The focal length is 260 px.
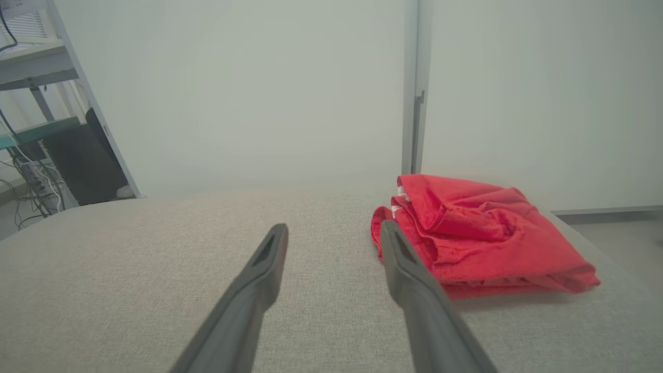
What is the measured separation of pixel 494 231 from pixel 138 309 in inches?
16.28

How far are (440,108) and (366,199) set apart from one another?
525 millimetres

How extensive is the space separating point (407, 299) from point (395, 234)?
0.027 m

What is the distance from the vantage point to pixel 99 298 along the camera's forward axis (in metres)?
0.323

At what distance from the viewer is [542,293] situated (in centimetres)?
26.1

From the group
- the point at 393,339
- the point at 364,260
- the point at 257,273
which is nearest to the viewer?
the point at 257,273

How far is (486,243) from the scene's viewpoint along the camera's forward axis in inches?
10.11

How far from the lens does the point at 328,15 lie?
703 mm

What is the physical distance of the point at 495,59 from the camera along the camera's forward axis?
71.4 cm

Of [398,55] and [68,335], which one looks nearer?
[68,335]

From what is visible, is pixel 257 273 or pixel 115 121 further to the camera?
pixel 115 121

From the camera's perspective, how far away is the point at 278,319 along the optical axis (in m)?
0.256

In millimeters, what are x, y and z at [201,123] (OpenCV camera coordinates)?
(-434, -278, 845)

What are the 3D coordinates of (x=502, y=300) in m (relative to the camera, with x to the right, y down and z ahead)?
(0.177, 0.097, 0.259)

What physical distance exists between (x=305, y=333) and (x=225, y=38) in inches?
32.79

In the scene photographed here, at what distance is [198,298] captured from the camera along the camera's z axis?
0.971 feet

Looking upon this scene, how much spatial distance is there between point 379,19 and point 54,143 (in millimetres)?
1512

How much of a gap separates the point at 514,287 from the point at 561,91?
2.640 ft

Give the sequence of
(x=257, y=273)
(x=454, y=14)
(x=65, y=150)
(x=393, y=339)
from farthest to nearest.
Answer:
(x=65, y=150)
(x=454, y=14)
(x=393, y=339)
(x=257, y=273)

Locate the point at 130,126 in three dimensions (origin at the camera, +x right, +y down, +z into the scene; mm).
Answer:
(-690, -274, 861)

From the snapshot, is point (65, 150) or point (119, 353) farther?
point (65, 150)

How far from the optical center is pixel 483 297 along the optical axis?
26.5 cm

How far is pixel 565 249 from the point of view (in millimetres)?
251
